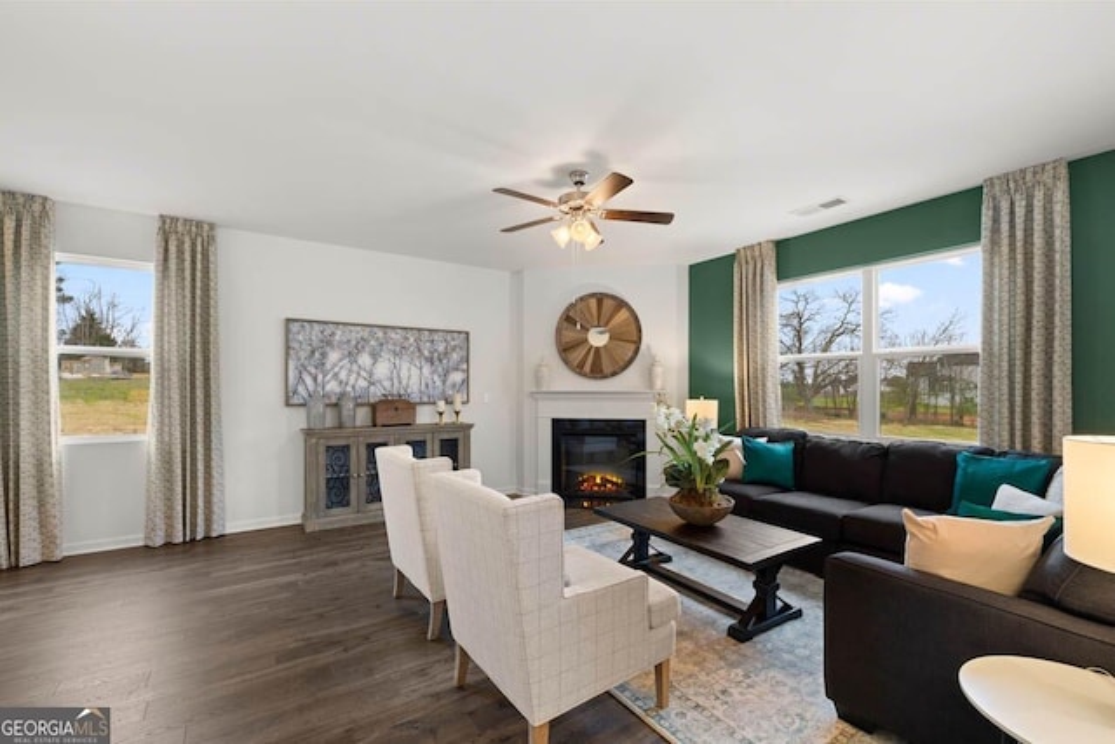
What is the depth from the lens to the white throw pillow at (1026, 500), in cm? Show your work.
Edges: (994, 496), (1063, 508)
Physical span across the line of sight ≈ 36.2 cm
Apparent span = √((1063 − 994)² + (508 − 496)²) = 70 px
Focal length ≈ 490 px
Distance = focal length × physical span / apparent span = 490 × 36.2 / 70 = 253.4 cm
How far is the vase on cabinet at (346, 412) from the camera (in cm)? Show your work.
Edges: (346, 392), (347, 427)
Physical span across the line of sight ≈ 34.4 cm
Apparent span = √((347 − 346)² + (427 − 392)²) = 35 px
Distance = focal length × physical span / apparent span = 490 × 34.4 / 35 = 481.6 cm
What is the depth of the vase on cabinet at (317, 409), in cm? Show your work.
Edges: (316, 393), (316, 429)
Physical span across the line of sight ≈ 33.8 cm
Apparent span = 429 − 393 = 36 px
Distance = focal length × physical span / apparent span = 490 × 33.8 / 36 = 460.1 cm
